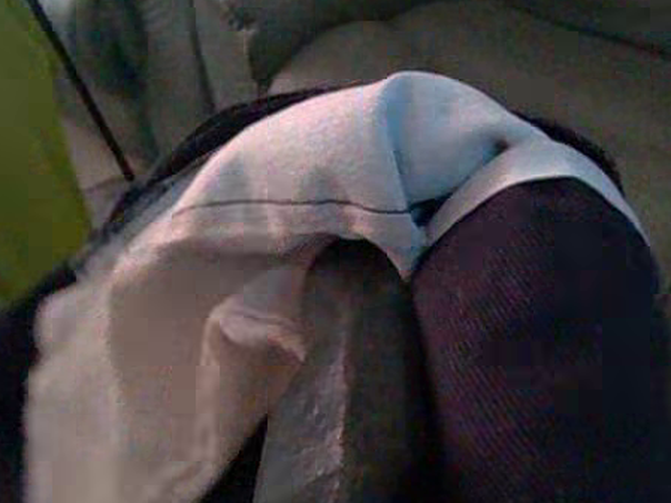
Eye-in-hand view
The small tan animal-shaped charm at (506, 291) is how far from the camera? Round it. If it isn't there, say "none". none
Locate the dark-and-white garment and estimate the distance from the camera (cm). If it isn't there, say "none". (335, 202), 8 cm
